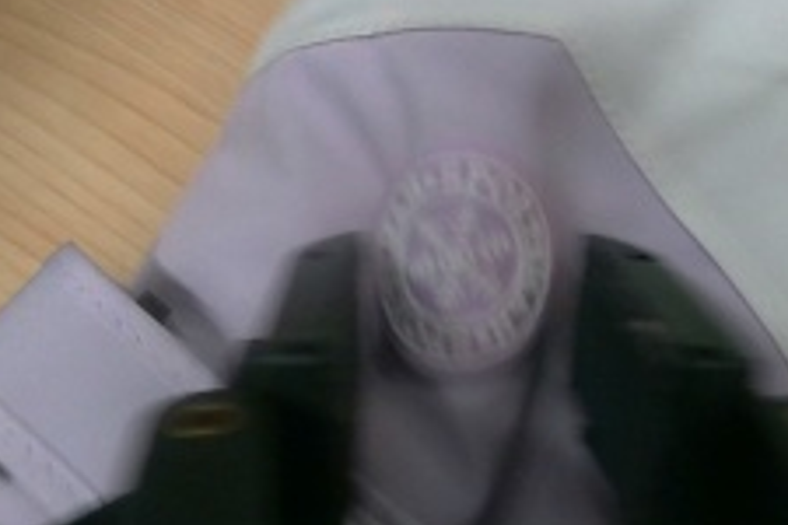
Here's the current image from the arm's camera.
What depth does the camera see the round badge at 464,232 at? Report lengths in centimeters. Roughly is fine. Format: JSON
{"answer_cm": 12}
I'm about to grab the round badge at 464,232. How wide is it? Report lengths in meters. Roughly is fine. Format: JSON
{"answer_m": 0.03}
